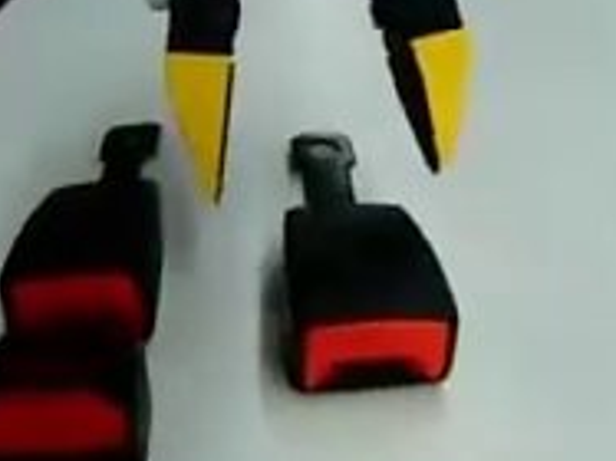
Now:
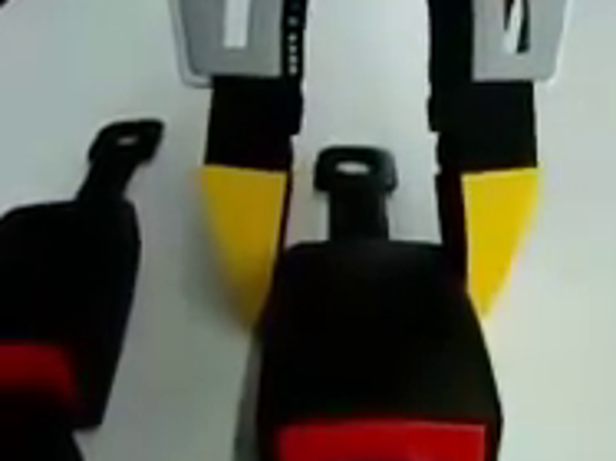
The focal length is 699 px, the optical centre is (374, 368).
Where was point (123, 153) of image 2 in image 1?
[131, 150]
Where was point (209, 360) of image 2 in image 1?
[227, 297]
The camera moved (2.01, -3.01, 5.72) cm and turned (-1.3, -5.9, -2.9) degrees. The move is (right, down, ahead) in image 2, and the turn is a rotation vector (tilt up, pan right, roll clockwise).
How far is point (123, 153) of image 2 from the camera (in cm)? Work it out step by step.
Match in image 1: (131, 150)
Lens distortion: too large to triangulate
Depth ~ 24.2 cm
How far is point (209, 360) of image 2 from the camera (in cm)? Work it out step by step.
Match in image 1: (227, 297)
Lens distortion: small
Corrected for the turn = (227, 297) rotated by (1.3, 5.9, 2.9) degrees = (305, 277)
Shift in x = 305 - 209 = 96 px
Pixels from centre = 305 - 374 = -69 px
Depth = (focal length * move right - pixels from centre * move ahead) / shift = (699 * 2.01 - (-69) * 5.72) / 96 = (1404.99 - (-394.68)) / 96 = 1799.67 / 96 = 18.7 cm
